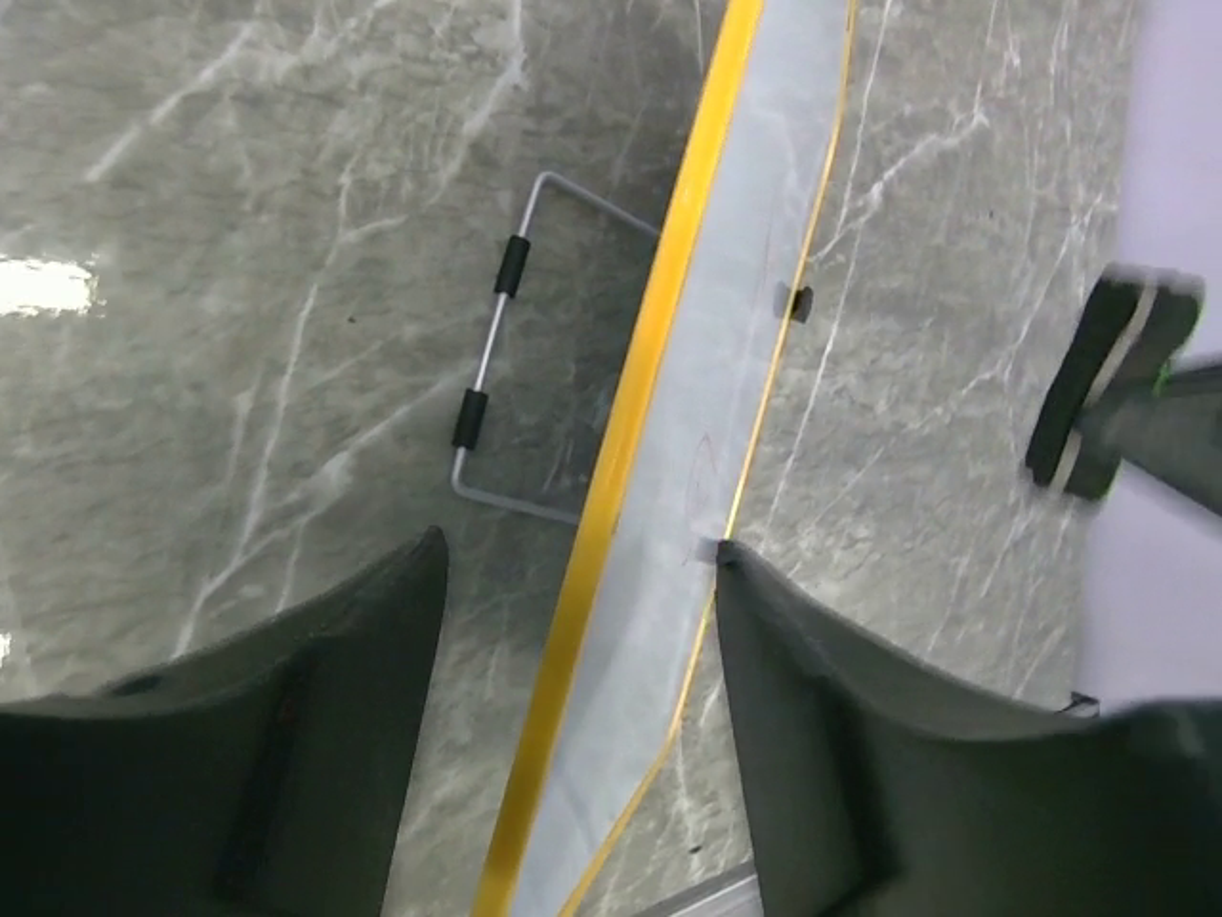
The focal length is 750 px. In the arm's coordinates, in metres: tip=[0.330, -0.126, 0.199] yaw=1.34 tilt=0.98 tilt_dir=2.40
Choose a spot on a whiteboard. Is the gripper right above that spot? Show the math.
Whiteboard: at (592, 707)
Going straight down, the gripper lands at: (578, 552)
Error right in the image ≈ 0.007 m
Error up in the image ≈ -0.035 m
Image right, in the arm's axes = (cos(yaw), sin(yaw)) = (cos(1.34), sin(1.34)) = (0.229, 0.973)
Image up, in the arm's axes = (-sin(yaw), cos(yaw)) = (-0.973, 0.229)
Move = error right × image right + error up × image up = 0.007 × (0.229, 0.973) + (-0.035) × (-0.973, 0.229) = (0.036, -0.001) m
Target = tip + move = (0.330, -0.126) + (0.036, -0.001) = (0.366, -0.127) m
Distance to move = √(0.036² + (-0.001)²) = 0.036 m
Lined up (within 0.02 m)? 0.036 ≥ 0.02, so no
